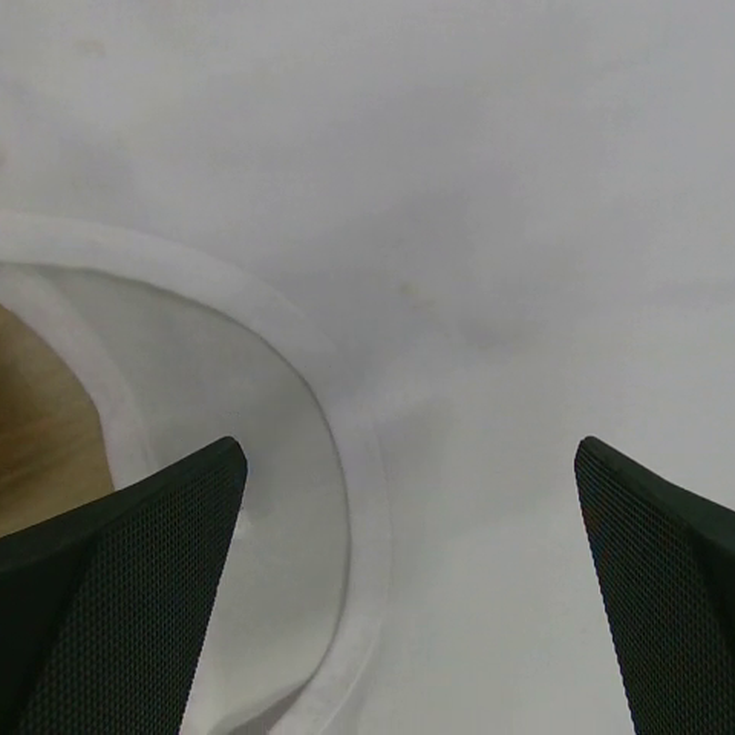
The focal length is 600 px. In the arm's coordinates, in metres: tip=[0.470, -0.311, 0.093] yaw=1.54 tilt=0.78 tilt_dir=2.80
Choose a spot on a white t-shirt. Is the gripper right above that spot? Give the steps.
White t-shirt: at (412, 245)
Going straight down, the gripper lands at: (359, 403)
Gap right in the picture: about 0.018 m
Gap up in the picture: about 0.055 m
Picture right, in the arm's axes = (cos(yaw), sin(yaw)) = (cos(1.54), sin(1.54)) = (0.031, 1.000)
Picture up, in the arm's axes = (-sin(yaw), cos(yaw)) = (-1.000, 0.031)
Move = gap right * picture right + gap up * picture up = 0.018 * (0.031, 1.000) + 0.055 * (-1.000, 0.031) = (-0.054, 0.020) m
New position = tip + move = (0.470, -0.311) + (-0.054, 0.020) = (0.416, -0.291) m
Length of the move = sqrt((-0.054)^2 + 0.020^2) = 0.058 m
Lined up (within 0.02 m)? 0.058 >= 0.02, so no
